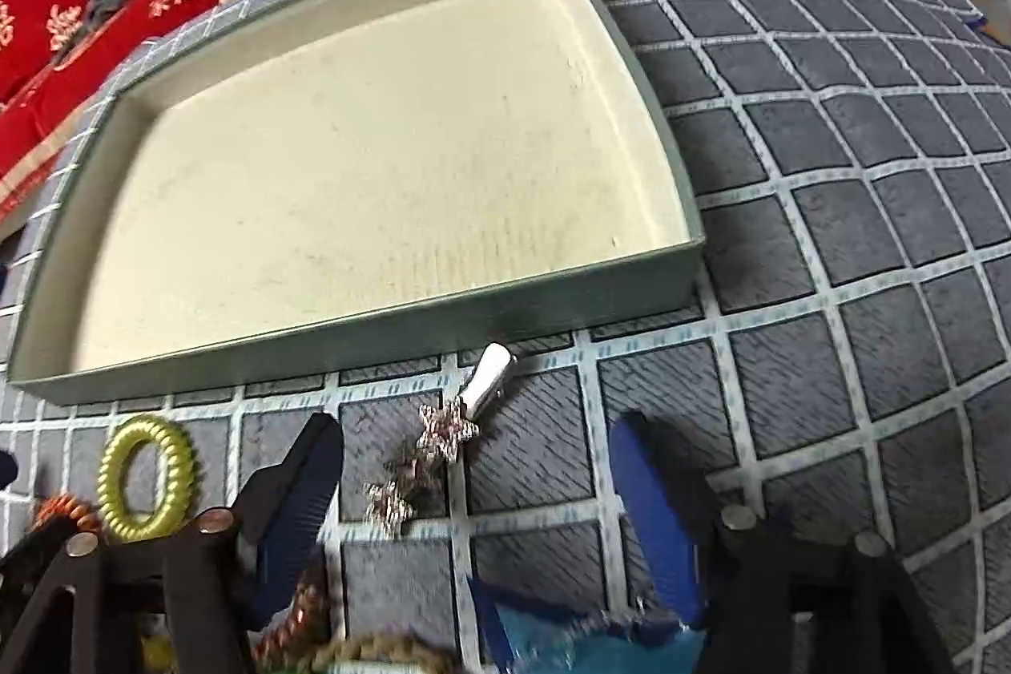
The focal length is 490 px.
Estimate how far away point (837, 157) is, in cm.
14.2
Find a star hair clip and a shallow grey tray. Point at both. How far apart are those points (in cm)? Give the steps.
Star hair clip: pixel (449, 424), depth ~ 13.6 cm
Shallow grey tray: pixel (248, 222), depth ~ 19.3 cm
Offset in the image plane ~ 11.1 cm
Depth offset = 19.3 - 13.6 = 5.7 cm
Distance = sqrt(offset in the image plane**2 + depth offset**2) = sqrt(11.1**2 + 5.7**2) = 12.5 cm
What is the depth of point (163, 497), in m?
0.15
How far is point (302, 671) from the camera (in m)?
0.11
